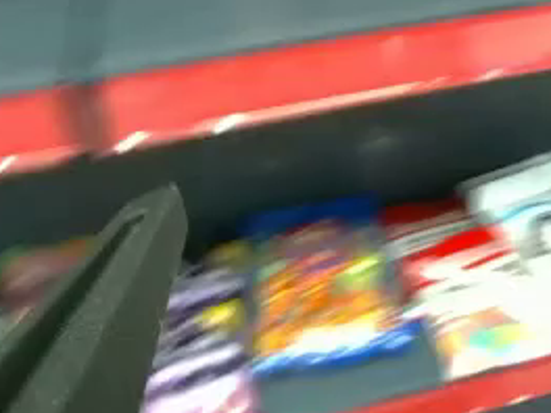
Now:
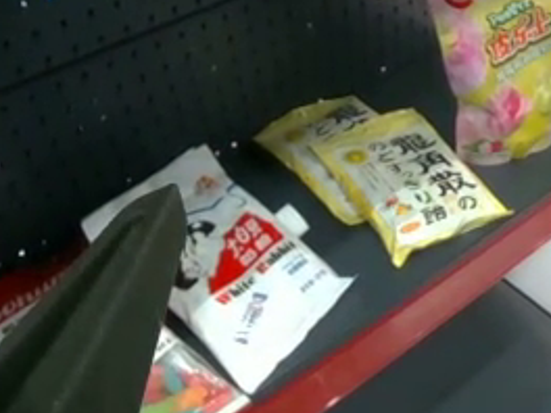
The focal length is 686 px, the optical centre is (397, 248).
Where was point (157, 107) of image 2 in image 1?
[544, 116]
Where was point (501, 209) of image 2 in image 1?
out of view
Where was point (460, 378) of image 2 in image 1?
out of view
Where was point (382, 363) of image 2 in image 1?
out of view
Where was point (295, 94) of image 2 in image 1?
out of view
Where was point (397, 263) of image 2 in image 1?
out of view
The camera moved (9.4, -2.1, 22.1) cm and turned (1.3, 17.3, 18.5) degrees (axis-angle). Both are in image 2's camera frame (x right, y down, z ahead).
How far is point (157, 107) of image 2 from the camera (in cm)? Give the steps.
In image 1: (544, 116)
Lens distortion: small
With the camera's turn undone = (544, 116) rotated by (-1.3, -17.3, -18.5) degrees = (292, 127)
Parallax in x = 292 - 157 = 135 px
Pixels from centre = 292 - 397 = -105 px
Depth = (focal length × move right - pixels from centre × move ahead) / parallax = (686 × 9.4 - (-105) × 22.1) / 135 = (6448.4 - (-2320.5)) / 135 = 8768.9 / 135 = 65.0 cm
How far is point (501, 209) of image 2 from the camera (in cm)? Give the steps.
In image 1: out of view, so can't triangulate
Depth ≈ 63.4 cm
